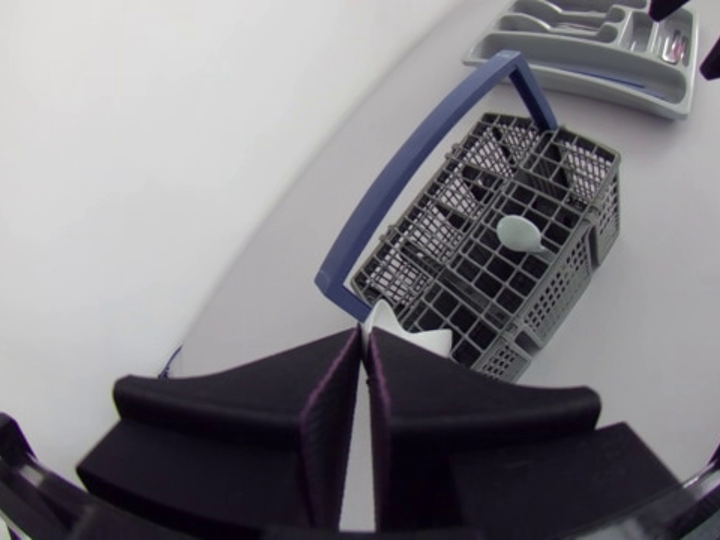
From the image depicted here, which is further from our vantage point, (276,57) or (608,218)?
(276,57)

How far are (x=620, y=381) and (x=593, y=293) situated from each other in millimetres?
91

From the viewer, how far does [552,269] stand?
200mm

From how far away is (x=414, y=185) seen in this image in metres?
0.483

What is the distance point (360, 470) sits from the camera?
35.2cm

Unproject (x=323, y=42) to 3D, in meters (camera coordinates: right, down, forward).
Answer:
(-0.081, -0.466, 0.587)

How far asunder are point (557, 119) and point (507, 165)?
208mm

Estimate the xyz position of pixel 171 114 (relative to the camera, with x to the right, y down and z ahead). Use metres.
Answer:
(-0.360, -0.285, 0.523)

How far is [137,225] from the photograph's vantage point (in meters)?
0.595

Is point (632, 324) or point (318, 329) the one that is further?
point (318, 329)

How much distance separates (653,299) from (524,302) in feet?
0.541

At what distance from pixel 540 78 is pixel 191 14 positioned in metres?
0.603

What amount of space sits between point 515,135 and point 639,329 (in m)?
0.213

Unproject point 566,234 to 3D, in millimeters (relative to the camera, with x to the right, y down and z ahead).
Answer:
(142, -22, 204)

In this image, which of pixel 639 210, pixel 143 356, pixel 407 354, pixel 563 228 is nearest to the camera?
pixel 407 354

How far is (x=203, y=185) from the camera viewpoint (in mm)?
631

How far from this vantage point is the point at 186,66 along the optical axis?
0.488 m

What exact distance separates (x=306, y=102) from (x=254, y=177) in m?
0.194

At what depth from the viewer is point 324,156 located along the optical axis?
0.689 metres

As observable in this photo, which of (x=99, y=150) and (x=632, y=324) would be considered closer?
(x=632, y=324)

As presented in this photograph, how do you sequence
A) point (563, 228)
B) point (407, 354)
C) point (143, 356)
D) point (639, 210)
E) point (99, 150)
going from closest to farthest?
1. point (407, 354)
2. point (563, 228)
3. point (639, 210)
4. point (99, 150)
5. point (143, 356)

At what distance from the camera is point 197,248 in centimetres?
69.3

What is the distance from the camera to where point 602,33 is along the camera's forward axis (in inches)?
12.39
